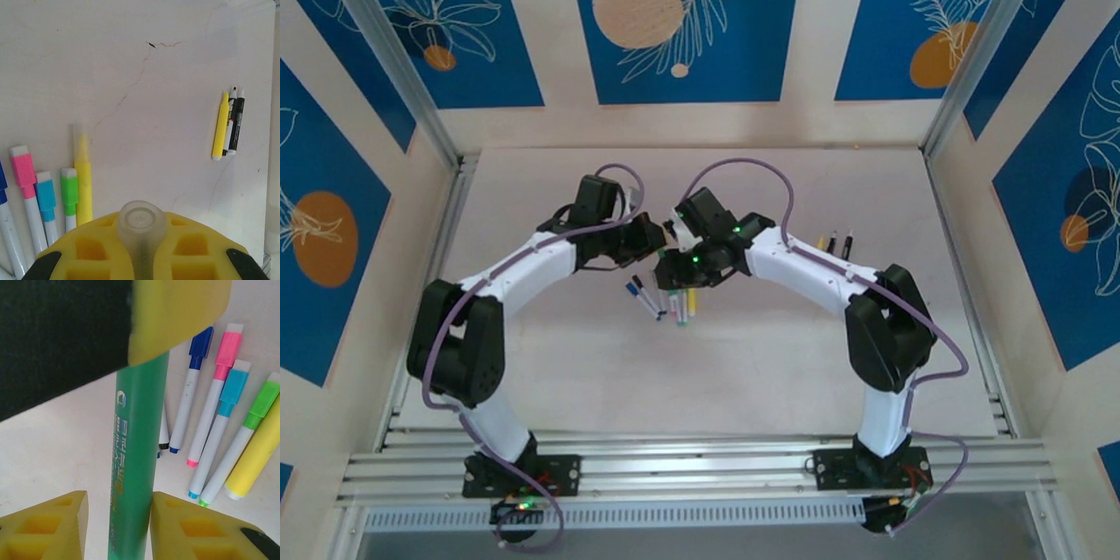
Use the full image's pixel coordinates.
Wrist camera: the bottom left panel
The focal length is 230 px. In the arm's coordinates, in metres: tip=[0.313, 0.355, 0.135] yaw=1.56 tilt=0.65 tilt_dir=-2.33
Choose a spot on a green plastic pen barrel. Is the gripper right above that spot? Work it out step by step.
Green plastic pen barrel: pixel (135, 449)
Going straight down, the gripper lands at: (118, 501)
Error right in the image ≈ 0.014 m
Error up in the image ≈ 0.025 m
Image right, in the arm's axes = (cos(yaw), sin(yaw)) = (cos(1.56), sin(1.56)) = (0.011, 1.000)
Image up, in the arm's axes = (-sin(yaw), cos(yaw)) = (-1.000, 0.011)
Move = error right × image right + error up × image up = 0.014 × (0.011, 1.000) + 0.025 × (-1.000, 0.011) = (-0.025, 0.014) m
Goal = tip + move = (0.313, 0.355) + (-0.025, 0.014) = (0.288, 0.369) m
Distance to move = √((-0.025)² + 0.014²) = 0.029 m
Lined up (within 0.02 m)? 0.029 ≥ 0.02, so no
